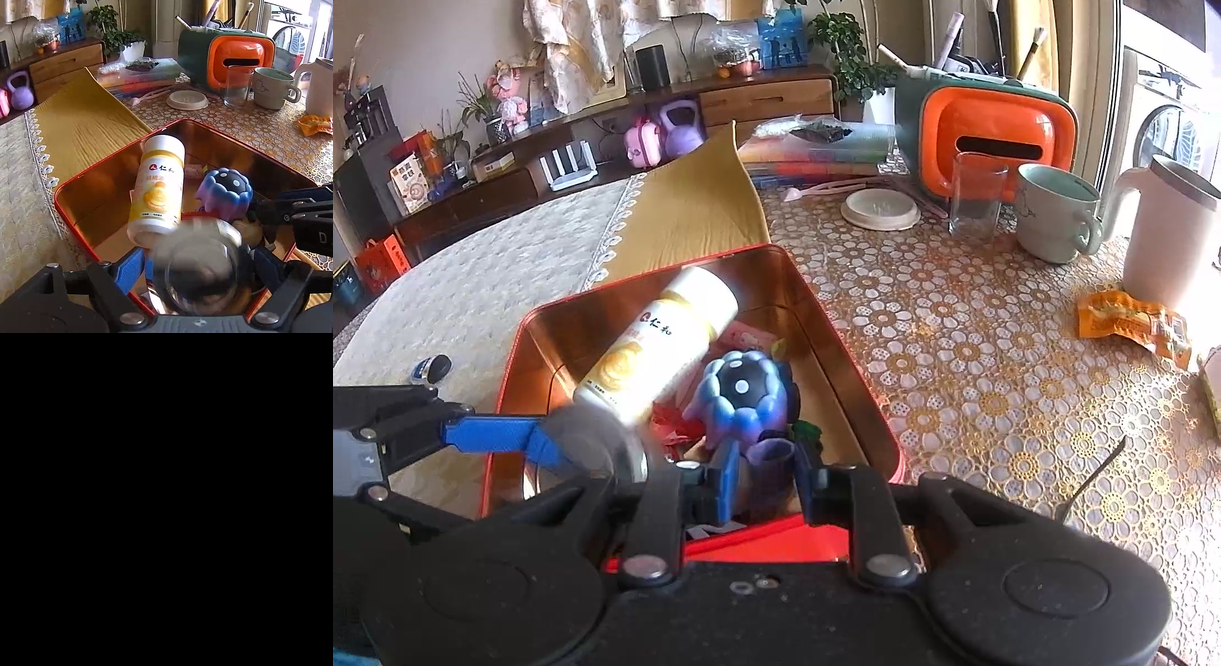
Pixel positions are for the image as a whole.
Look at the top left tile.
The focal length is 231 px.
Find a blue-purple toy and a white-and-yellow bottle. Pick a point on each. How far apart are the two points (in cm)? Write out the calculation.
Blue-purple toy: pixel (227, 190), depth: about 20.2 cm
White-and-yellow bottle: pixel (158, 190), depth: about 19.3 cm
Offset in the image plane: about 5.8 cm
Depth offset = 20.2 - 19.3 = 0.9 cm
Total distance = sqrt(offset in the image plane^2 + depth offset^2) = sqrt(5.8^2 + 0.9^2) = 5.9 cm
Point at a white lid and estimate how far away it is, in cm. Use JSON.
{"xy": [187, 99], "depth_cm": 43.6}
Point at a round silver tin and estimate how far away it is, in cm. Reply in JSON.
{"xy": [202, 267], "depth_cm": 12.4}
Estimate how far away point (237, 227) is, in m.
0.201
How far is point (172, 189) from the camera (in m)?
0.201
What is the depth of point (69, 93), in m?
0.426
